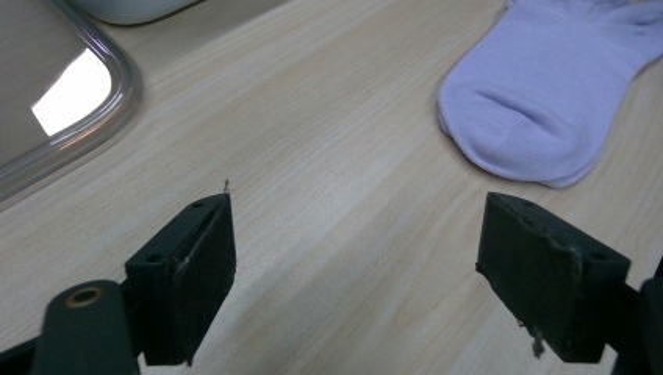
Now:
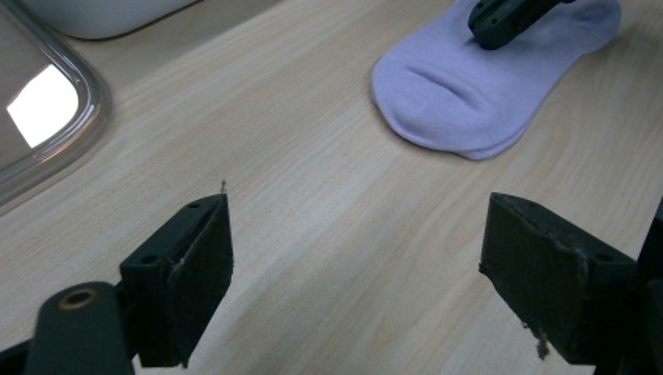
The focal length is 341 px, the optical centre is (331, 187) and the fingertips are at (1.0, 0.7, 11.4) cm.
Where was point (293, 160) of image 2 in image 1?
[316, 145]
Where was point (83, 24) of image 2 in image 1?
[116, 10]
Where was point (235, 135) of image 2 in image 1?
[260, 119]
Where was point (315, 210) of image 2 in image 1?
[338, 193]
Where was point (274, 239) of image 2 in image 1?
[299, 220]
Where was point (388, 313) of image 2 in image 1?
[409, 295]
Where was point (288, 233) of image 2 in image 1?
[312, 215]
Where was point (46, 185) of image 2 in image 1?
[81, 161]
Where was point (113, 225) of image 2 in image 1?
[143, 202]
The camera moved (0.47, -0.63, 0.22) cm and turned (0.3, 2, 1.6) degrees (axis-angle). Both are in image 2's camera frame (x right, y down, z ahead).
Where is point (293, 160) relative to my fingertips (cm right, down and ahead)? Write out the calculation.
Match in image 1: (316, 145)
Lens distortion: small
Corrected for the turn = (316, 145) rotated by (-0.3, -2, -1.6) degrees = (303, 147)
Disparity in y = 147 - 160 = -13 px
Pixels from centre = 147 - 187 = -40 px
Depth = (focal length * move down - pixels from centre * move ahead) / disparity = (341 * (-0.63) - (-40) * 0.22) / (-13) = (-214.83 - (-8.8)) / (-13) = -206.03 / (-13) = 15.8 cm
Right of the camera = (x - centre x) * depth / focal length = (293 - 331) * 15.8 / 341 = -1.8 cm
Down from the camera = (y - centre y) * depth / focal length = (160 - 187) * 15.8 / 341 = -1.3 cm
Offset = (right, down, depth) - fingertips = (-1.8, -1.3, 15.8) - (1.0, 0.7, 11.4) = (-2.8, -2.0, 4.4) cm
Between the fingers? no
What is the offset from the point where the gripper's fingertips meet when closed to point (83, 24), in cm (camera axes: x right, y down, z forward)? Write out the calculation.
Match in image 1: (116, 10)
Lens distortion: small
Corrected for the turn = (116, 10) rotated by (-0.3, -2, -1.6) degrees = (95, 15)
Disparity in x = 95 - 83 = 12 px
Pixels from centre = 95 - 331 = -236 px
Depth = (focal length * move right - pixels from centre * move ahead) / disparity = (341 * 0.47 - (-236) * 0.22) / 12 = (160.27 - (-51.92)) / 12 = 212.19 / 12 = 17.7 cm
Right of the camera: about -13.0 cm
Down from the camera: about -8.6 cm
Offset = (right, down, depth) - fingertips = (-13.0, -8.6, 17.7) - (1.0, 0.7, 11.4) = (-14.0, -9.3, 6.3) cm
Between the fingers? no
